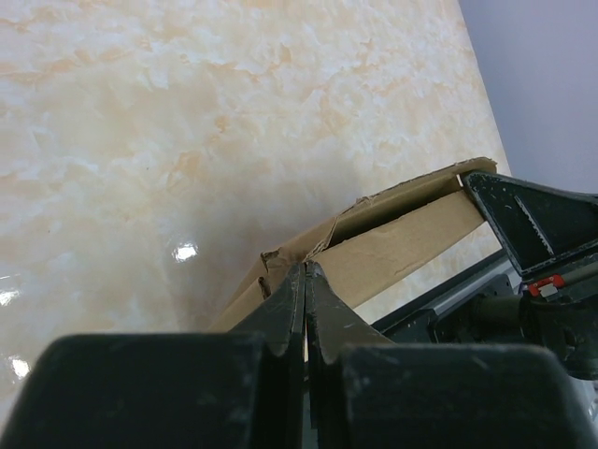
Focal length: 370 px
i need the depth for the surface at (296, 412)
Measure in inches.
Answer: 2.6 in.
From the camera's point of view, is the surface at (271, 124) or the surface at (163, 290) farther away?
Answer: The surface at (271, 124).
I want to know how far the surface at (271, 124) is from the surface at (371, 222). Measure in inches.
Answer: 6.3 in.
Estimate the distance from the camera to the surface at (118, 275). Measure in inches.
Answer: 9.1 in.
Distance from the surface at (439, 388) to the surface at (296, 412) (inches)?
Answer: 1.7 in.
